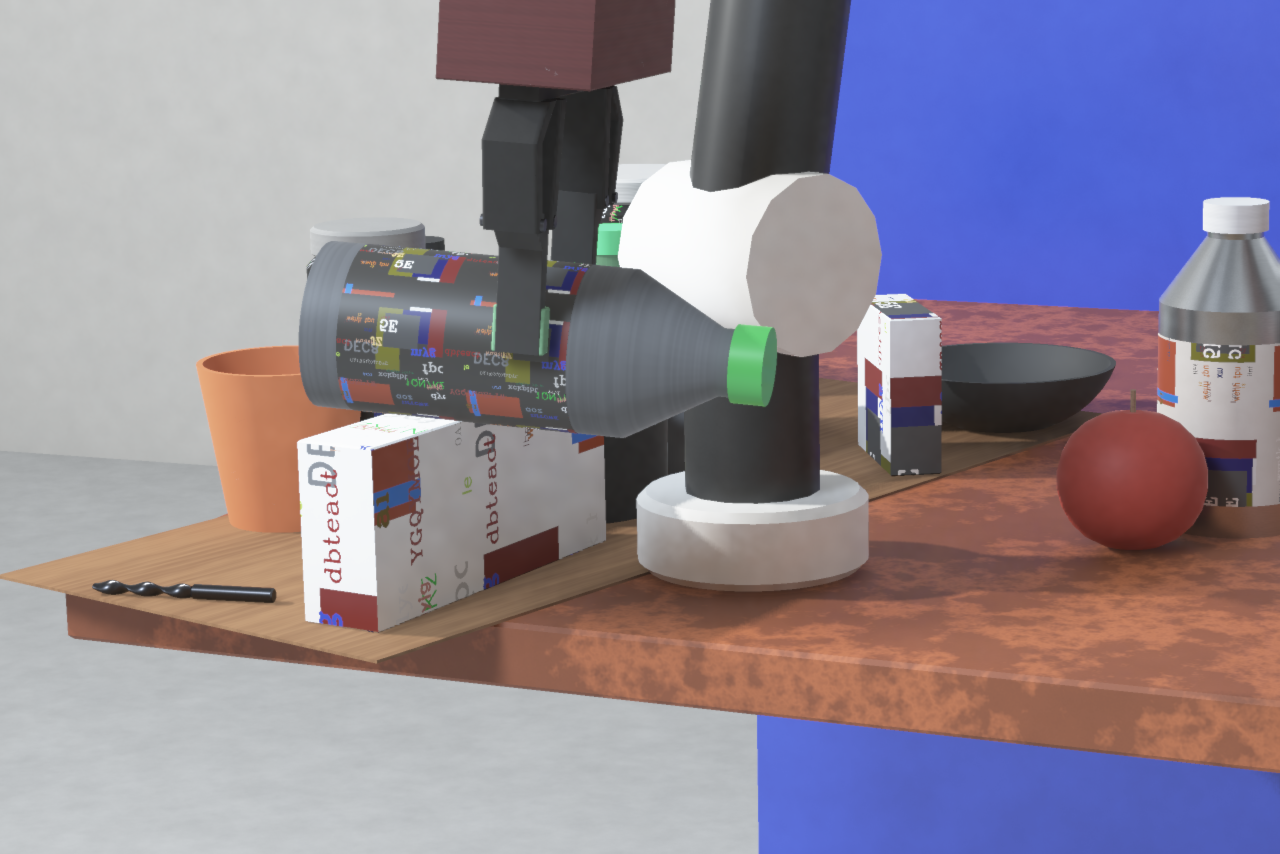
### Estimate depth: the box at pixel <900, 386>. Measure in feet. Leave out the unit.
4.9

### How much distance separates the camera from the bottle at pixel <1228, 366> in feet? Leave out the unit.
4.5

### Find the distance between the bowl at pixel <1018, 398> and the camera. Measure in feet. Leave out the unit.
5.2

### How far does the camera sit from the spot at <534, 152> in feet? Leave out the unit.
3.5

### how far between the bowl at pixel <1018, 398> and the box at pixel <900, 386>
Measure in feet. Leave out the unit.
0.3

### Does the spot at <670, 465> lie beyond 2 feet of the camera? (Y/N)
Y.

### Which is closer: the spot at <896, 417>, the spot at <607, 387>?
spot at <607, 387>

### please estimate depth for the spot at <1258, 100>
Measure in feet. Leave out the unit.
6.4

